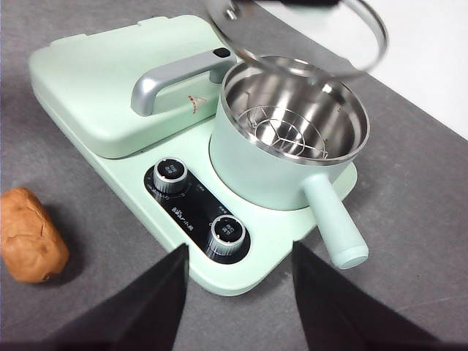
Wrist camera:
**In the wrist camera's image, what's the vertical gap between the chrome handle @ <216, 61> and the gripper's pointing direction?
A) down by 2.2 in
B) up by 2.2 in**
B)

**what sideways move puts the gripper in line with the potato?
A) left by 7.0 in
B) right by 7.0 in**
A)

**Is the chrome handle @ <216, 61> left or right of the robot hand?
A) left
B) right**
A)

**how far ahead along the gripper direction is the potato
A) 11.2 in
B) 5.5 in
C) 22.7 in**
B)

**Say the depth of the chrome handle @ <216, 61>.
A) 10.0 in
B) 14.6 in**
B)

